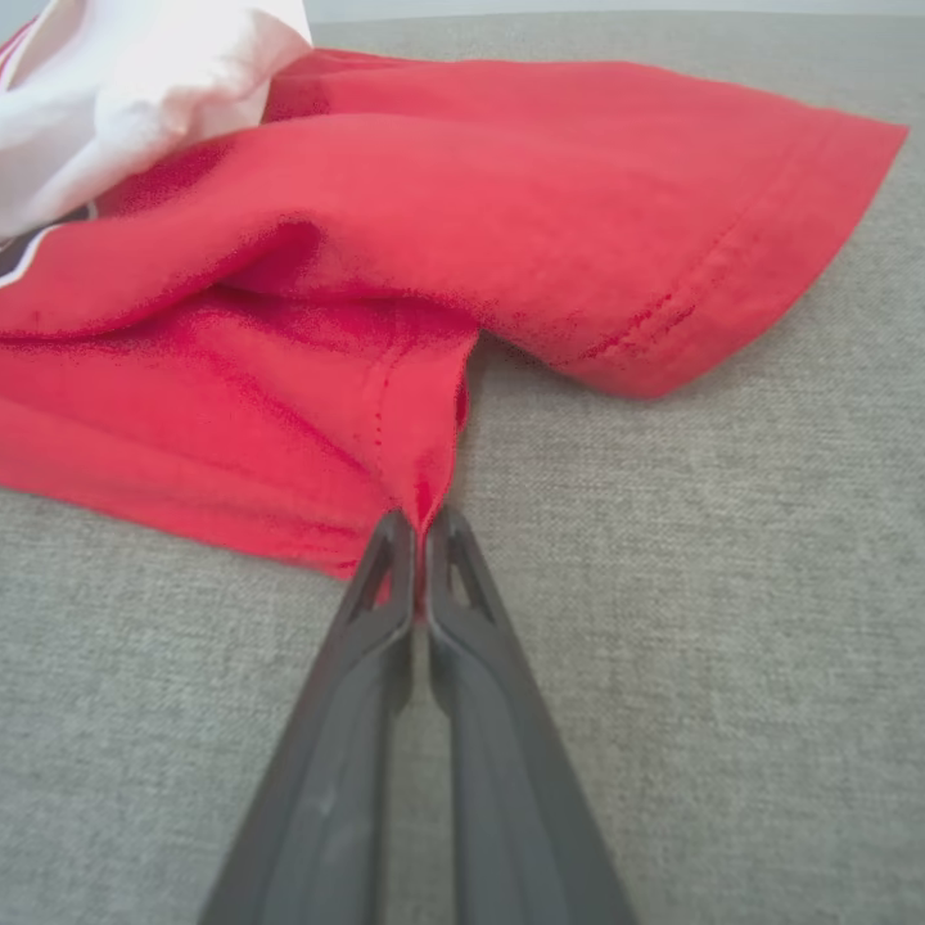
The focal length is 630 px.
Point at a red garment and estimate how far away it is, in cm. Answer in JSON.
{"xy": [600, 210], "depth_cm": 10.9}
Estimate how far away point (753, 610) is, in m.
0.095
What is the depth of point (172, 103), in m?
0.117
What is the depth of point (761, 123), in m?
0.125
